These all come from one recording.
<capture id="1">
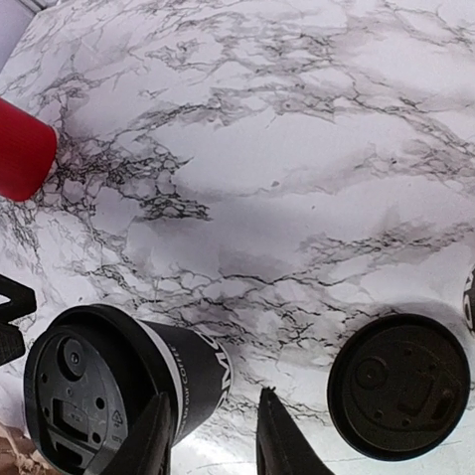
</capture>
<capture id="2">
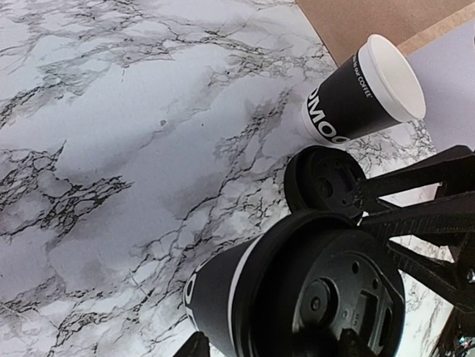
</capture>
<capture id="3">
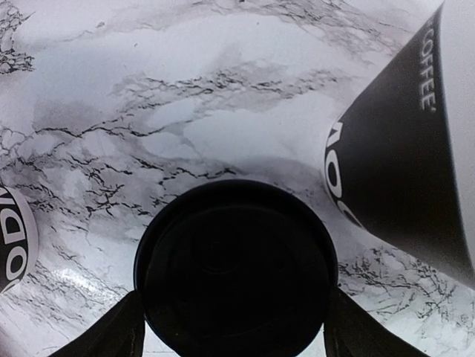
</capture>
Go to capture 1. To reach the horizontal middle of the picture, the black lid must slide left.
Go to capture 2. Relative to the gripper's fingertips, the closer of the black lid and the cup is the black lid.
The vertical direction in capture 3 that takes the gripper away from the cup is down.
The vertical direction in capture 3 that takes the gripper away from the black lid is down.
